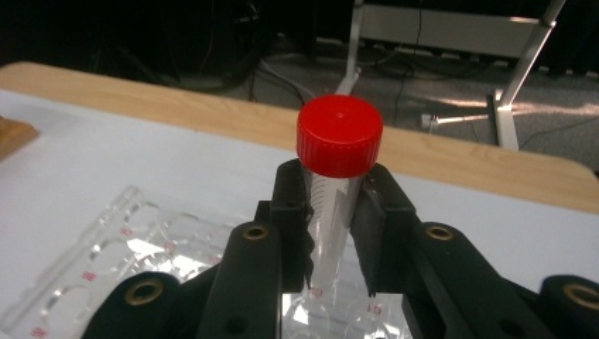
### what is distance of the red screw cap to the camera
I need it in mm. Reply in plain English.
62 millimeters from the camera.

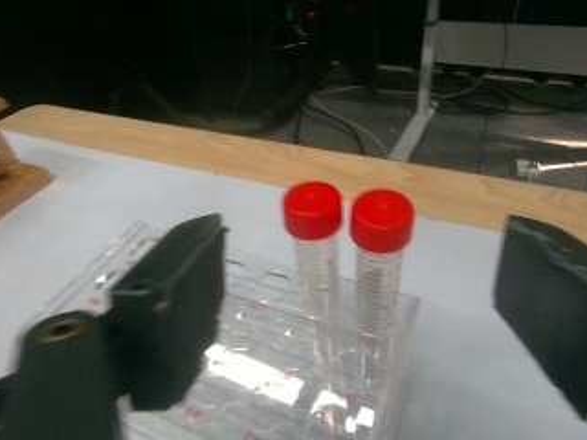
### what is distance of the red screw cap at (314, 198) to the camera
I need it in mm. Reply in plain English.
134 millimeters from the camera.

